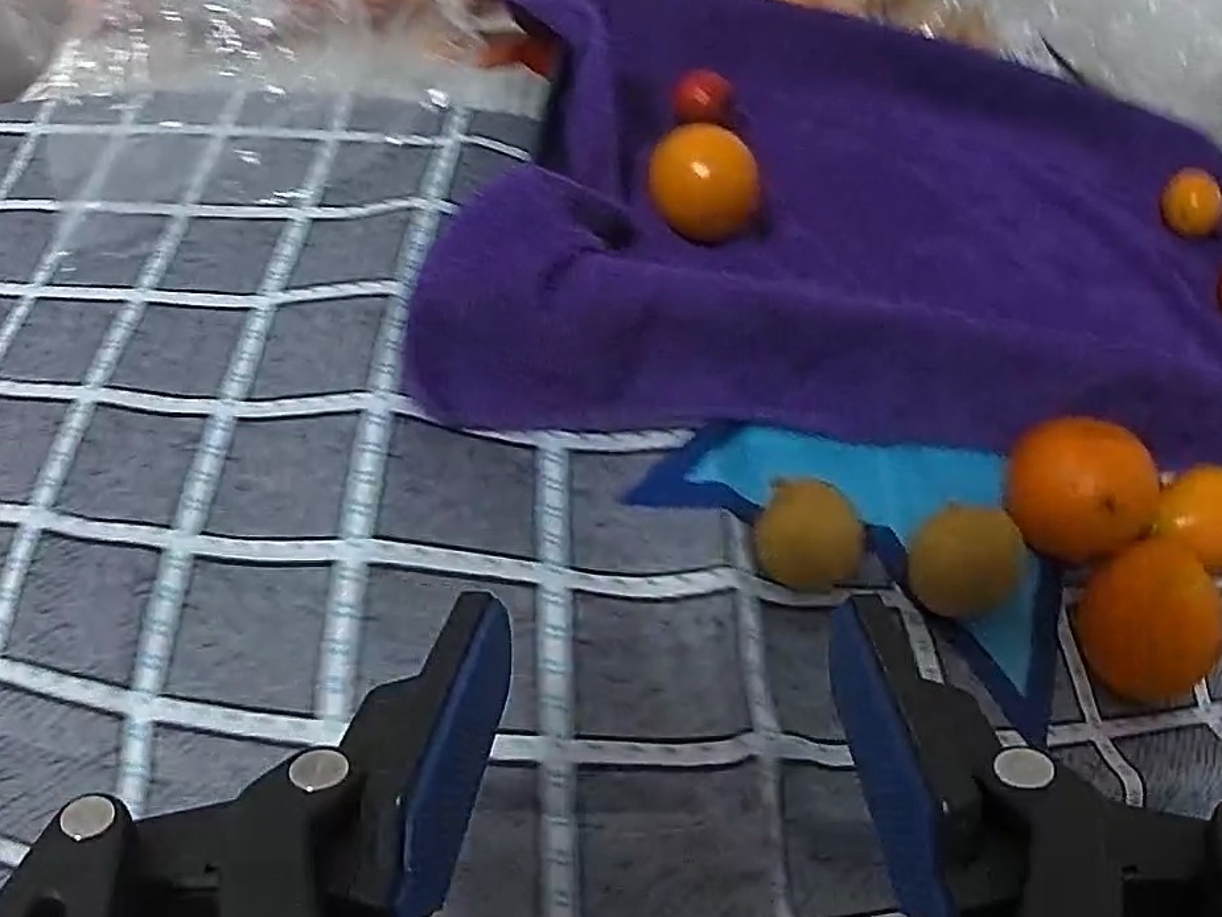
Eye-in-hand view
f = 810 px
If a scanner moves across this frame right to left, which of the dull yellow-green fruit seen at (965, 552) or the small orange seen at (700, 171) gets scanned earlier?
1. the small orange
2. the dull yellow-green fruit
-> 2
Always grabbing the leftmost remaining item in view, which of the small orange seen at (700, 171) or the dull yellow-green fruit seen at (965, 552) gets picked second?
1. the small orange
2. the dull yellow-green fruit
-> 2
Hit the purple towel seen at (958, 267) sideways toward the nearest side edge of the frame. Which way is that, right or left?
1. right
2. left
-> 1
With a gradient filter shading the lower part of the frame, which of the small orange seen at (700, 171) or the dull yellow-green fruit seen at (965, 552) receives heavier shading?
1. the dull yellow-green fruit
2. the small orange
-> 1
